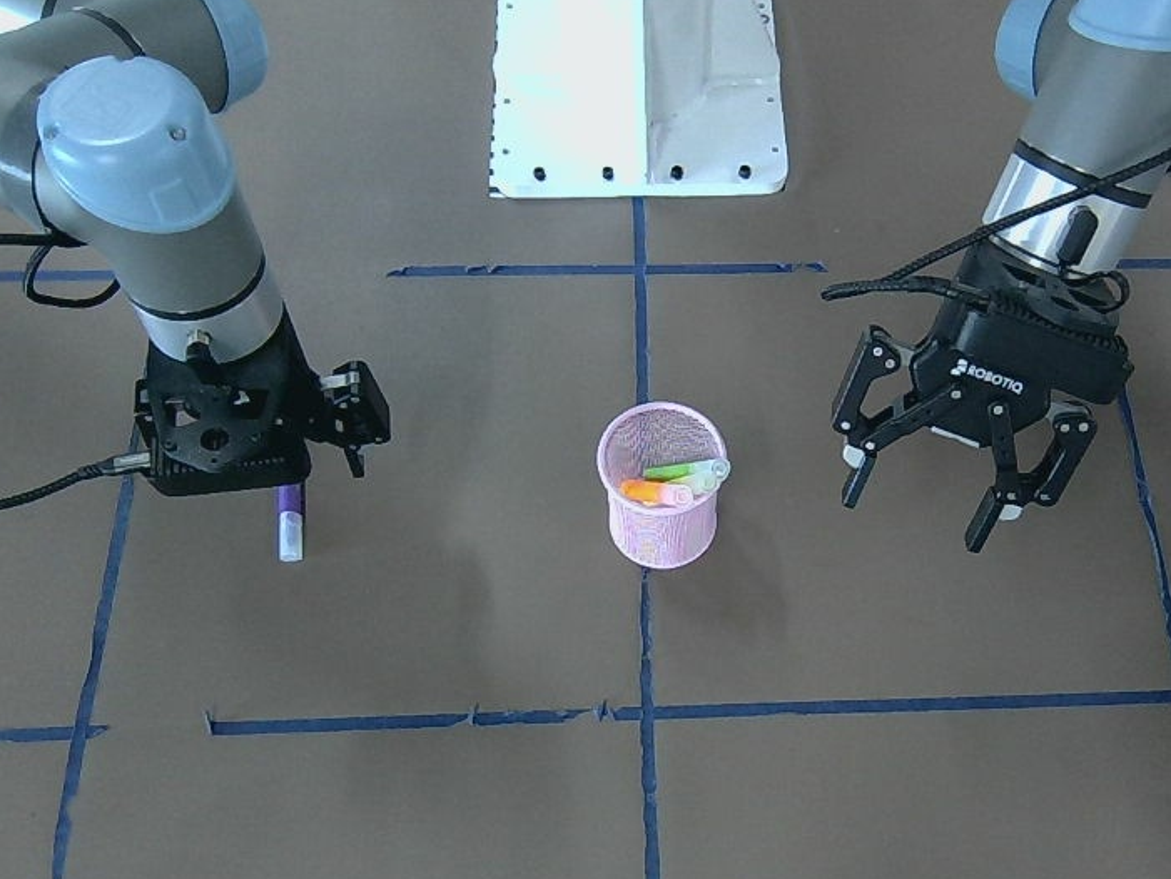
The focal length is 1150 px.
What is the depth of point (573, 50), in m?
1.01
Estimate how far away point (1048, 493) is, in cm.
67.5
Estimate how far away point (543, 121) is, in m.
1.04
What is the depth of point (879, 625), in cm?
87.2
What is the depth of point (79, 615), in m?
0.85
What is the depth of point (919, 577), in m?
0.89
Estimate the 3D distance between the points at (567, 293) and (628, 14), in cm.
22.6
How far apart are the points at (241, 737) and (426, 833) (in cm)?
15.2
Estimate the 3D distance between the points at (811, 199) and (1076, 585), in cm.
42.0
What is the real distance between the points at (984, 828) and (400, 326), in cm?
61.4
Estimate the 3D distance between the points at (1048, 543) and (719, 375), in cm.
29.9
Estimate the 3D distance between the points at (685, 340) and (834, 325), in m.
0.13
